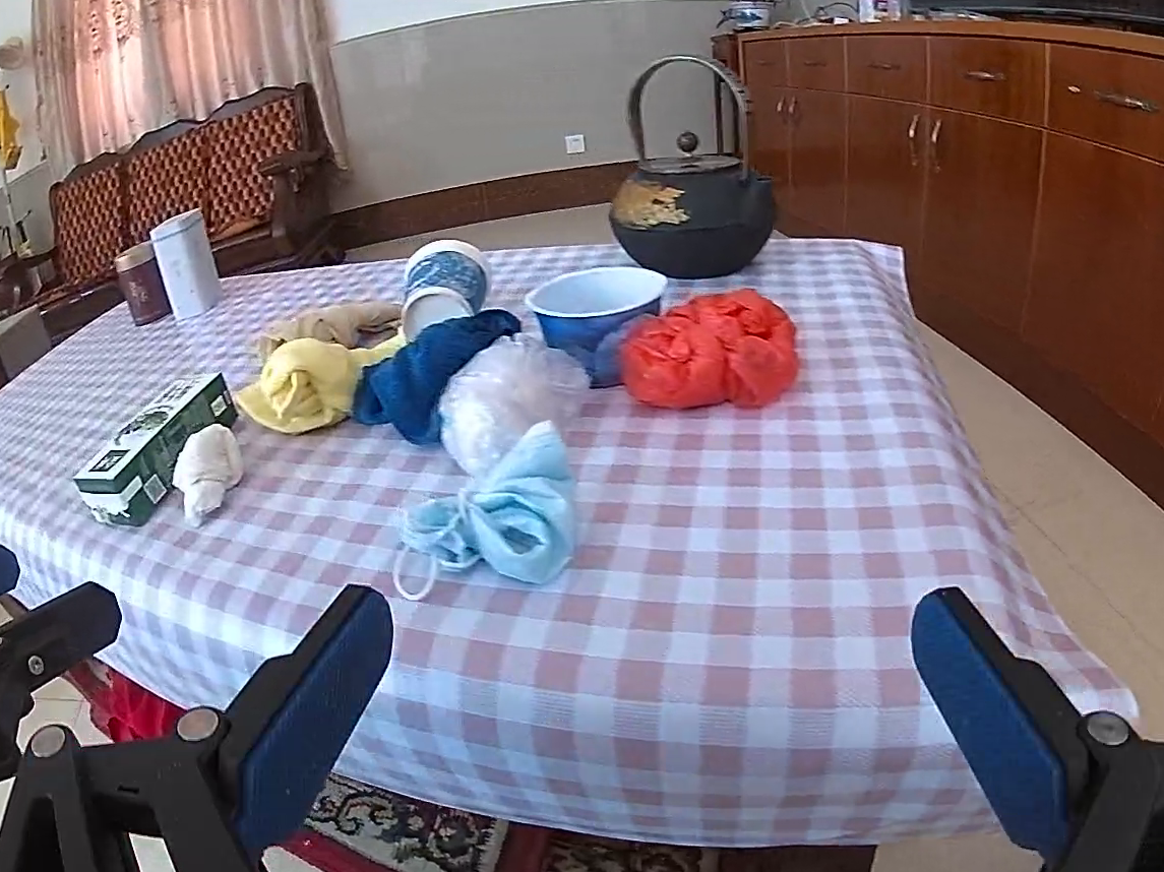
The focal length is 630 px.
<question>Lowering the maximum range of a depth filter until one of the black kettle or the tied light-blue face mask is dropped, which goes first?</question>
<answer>the black kettle</answer>
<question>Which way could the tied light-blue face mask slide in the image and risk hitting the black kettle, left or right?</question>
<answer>right</answer>
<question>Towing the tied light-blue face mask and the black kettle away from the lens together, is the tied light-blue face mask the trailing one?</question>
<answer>yes</answer>
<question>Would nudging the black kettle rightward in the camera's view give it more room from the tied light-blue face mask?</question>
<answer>yes</answer>
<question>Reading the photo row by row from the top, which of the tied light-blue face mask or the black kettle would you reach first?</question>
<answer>the black kettle</answer>
